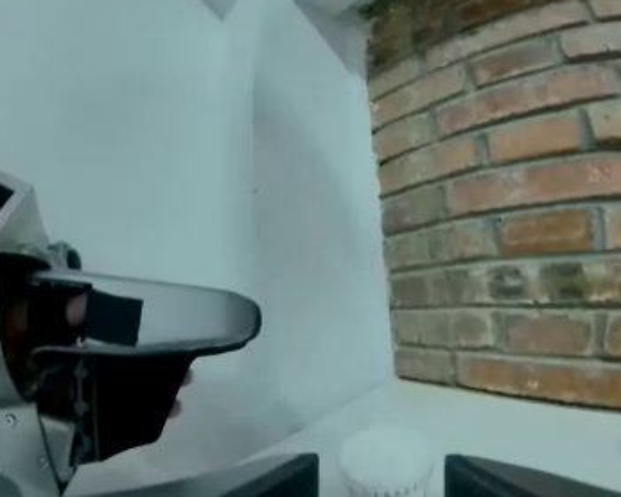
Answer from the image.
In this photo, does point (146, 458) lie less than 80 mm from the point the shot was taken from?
No
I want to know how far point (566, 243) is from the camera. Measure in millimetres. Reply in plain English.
In camera coordinates, point (566, 243) has a depth of 212 mm.
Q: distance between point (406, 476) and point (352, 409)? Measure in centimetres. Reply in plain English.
Measured in 3D, the distance from point (406, 476) to point (352, 409) is 24.6 cm.
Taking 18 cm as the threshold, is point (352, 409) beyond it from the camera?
Yes
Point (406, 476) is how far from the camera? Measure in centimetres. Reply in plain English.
Point (406, 476) lies at roughly 9.1 cm from the camera.
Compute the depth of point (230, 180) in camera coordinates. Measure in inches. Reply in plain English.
Seen from the camera, point (230, 180) lies at a depth of 12.7 in.
